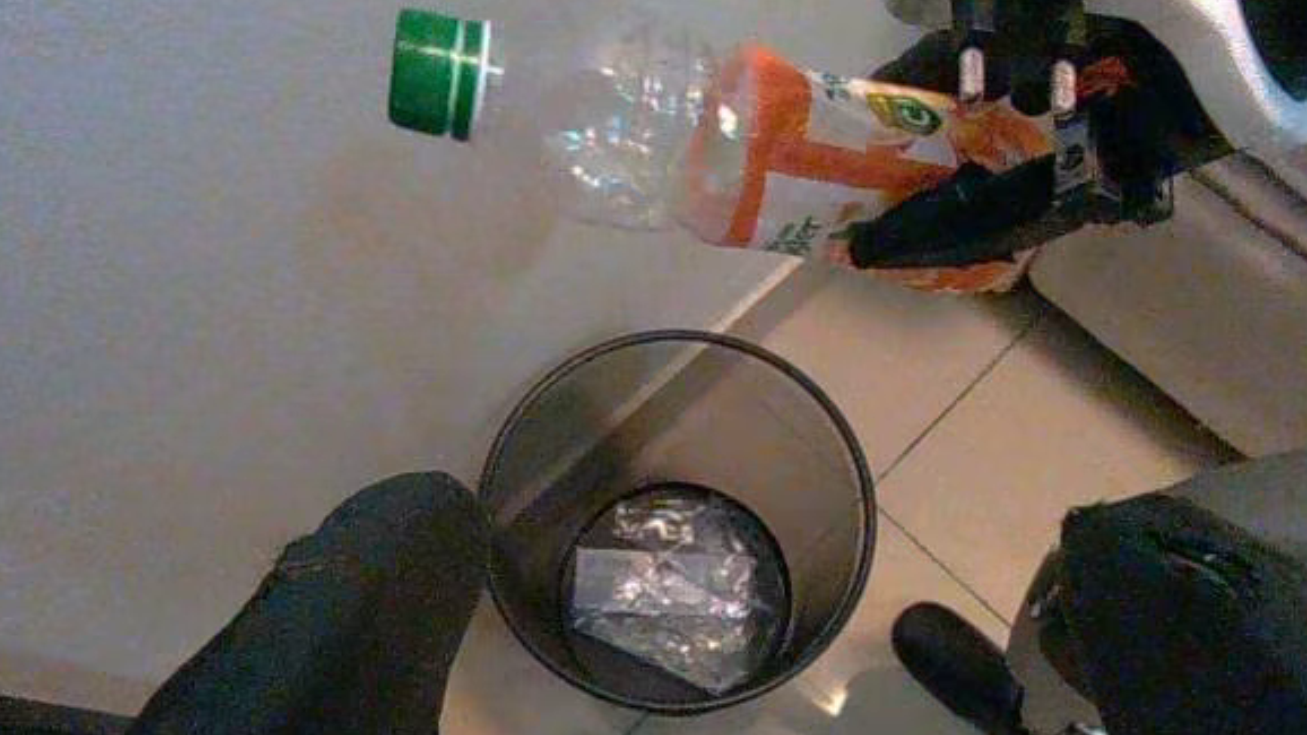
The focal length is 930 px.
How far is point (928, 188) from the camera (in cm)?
26.0
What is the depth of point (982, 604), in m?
0.788
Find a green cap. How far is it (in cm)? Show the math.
Position in the image: (442, 71)
Endpoints: (427, 133), (445, 15)
Apparent size = √((445 - 427)² + (133 - 15)²) = 119 px
Actual size ≈ 2.7 cm
Depth = focal length × actual size / apparent size = 930 × 2.7 / 119 = 21.1 cm
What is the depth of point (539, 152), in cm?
24.1
